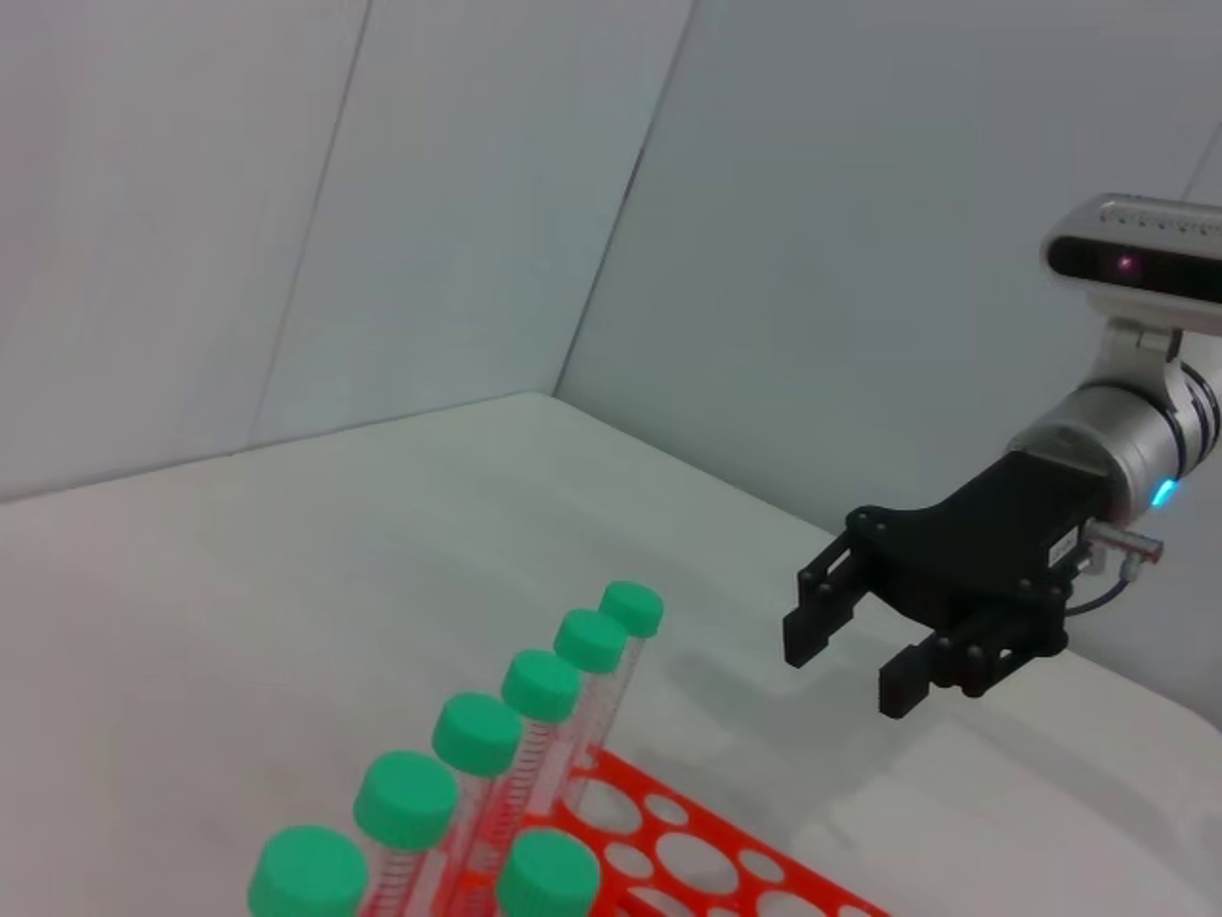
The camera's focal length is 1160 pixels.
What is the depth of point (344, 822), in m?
0.419
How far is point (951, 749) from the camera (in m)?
0.657
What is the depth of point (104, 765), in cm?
40.3
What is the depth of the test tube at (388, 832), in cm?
26.6
